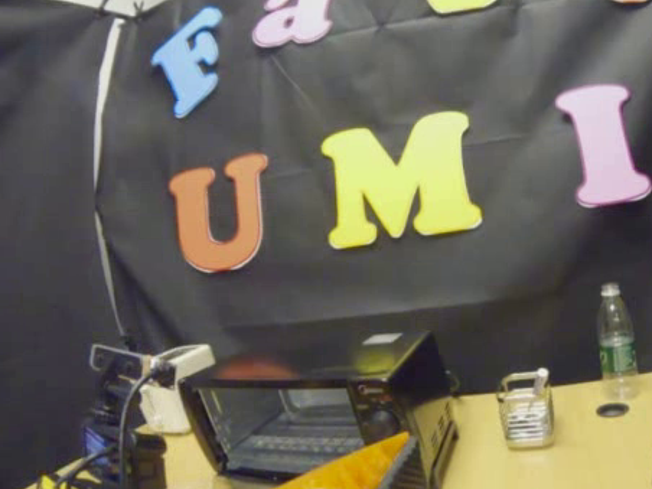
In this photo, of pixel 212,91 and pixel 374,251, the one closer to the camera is pixel 374,251.
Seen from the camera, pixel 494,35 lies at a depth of ninety-eight centimetres.
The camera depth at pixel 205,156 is one hundred thirty centimetres.
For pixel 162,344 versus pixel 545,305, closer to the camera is pixel 545,305.
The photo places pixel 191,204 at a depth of one hundred thirty-one centimetres.
